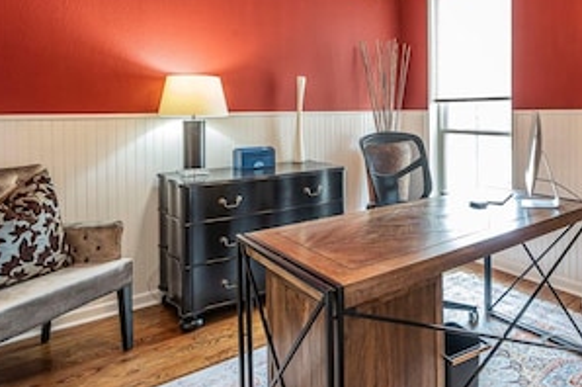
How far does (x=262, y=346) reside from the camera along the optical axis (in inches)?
109

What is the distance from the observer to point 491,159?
11.5ft

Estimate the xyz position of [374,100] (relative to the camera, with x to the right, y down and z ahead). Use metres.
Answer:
(0.74, -0.82, 4.03)

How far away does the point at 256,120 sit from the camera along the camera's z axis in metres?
3.64

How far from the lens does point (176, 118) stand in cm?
334

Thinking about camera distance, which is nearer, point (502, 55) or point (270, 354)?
point (270, 354)

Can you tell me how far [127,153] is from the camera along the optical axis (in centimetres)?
328

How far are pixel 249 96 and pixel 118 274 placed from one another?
1517 mm

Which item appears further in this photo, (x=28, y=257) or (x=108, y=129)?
(x=108, y=129)

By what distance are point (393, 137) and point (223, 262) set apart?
132cm

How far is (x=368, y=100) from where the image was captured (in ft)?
13.3

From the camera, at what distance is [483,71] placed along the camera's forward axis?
342 cm

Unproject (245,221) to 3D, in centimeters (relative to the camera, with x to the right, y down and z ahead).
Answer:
(-23, 14, 308)

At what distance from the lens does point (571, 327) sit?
2438 mm

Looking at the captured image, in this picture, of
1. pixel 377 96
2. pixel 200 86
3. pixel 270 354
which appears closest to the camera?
pixel 270 354

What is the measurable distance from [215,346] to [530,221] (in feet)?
5.81

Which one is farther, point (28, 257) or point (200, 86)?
point (200, 86)

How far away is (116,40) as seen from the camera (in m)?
3.14

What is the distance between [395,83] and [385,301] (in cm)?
285

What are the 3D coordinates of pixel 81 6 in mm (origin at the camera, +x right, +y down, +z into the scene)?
(-1179, -1127, 3029)

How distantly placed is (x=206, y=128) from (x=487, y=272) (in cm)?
207

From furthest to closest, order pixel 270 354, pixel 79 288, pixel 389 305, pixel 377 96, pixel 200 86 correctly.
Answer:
pixel 377 96
pixel 200 86
pixel 79 288
pixel 270 354
pixel 389 305

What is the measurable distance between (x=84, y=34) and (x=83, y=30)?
0.02 m
